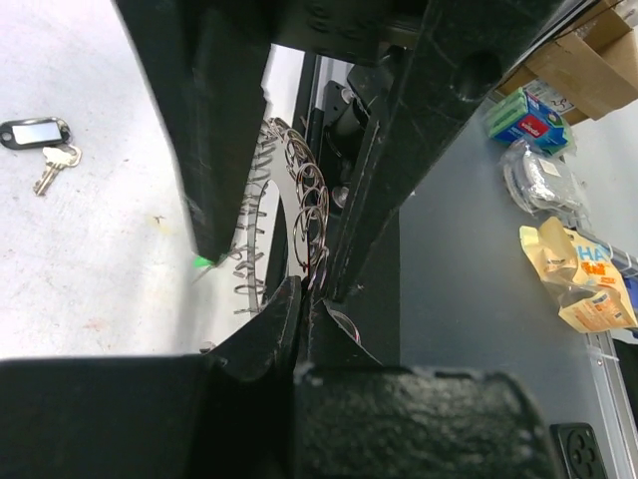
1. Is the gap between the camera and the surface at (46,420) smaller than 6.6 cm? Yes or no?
yes
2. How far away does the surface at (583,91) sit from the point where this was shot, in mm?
I'd say 751 mm.
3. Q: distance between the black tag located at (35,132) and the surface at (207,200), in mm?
About 285 mm.
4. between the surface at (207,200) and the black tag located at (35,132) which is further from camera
The black tag located at (35,132) is more distant.
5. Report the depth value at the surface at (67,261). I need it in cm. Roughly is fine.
That's 29 cm.
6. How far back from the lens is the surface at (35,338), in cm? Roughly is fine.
Looks like 27 cm.
